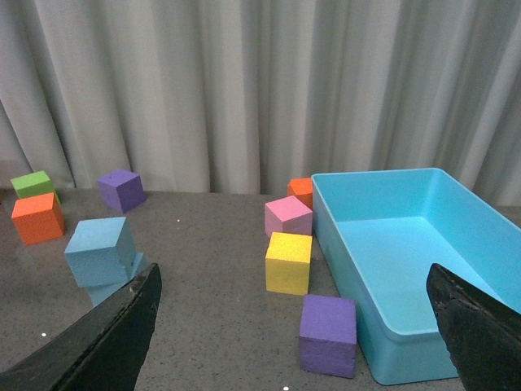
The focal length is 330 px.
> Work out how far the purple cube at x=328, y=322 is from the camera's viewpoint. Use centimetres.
34.8
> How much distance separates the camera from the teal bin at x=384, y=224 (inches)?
23.8
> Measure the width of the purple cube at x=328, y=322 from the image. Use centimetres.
5.8
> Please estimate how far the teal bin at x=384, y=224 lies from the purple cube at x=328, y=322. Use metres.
0.313
